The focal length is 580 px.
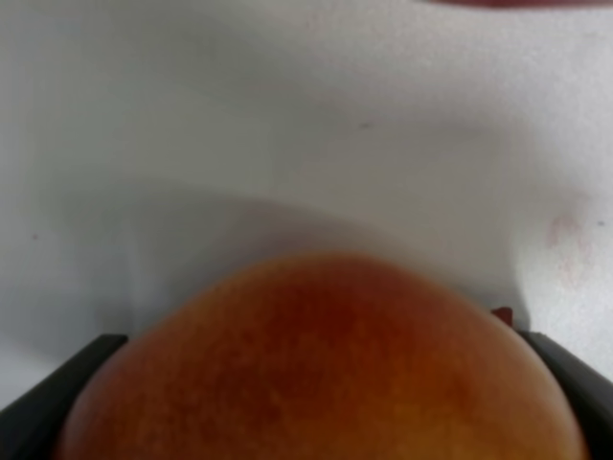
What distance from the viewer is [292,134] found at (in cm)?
10.3

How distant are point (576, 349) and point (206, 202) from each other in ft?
0.261

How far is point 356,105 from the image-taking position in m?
0.101

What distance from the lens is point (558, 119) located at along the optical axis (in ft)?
0.332

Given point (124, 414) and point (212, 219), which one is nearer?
point (124, 414)

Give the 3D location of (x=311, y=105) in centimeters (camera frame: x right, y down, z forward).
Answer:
(0.1, -2.2, 10.1)

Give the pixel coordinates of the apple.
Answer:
(326, 364)

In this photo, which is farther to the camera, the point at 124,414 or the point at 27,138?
the point at 27,138

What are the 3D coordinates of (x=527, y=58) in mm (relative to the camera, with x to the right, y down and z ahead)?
(37, -29, 98)

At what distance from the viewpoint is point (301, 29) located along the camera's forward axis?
0.096 meters

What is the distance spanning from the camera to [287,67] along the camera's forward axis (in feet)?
0.324

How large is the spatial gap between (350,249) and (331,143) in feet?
0.070

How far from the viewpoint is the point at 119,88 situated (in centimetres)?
10.3

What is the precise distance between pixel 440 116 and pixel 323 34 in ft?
0.081

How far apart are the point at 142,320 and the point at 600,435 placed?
3.41 inches

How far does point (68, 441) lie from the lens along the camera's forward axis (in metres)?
0.083

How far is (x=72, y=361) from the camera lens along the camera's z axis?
0.102 m
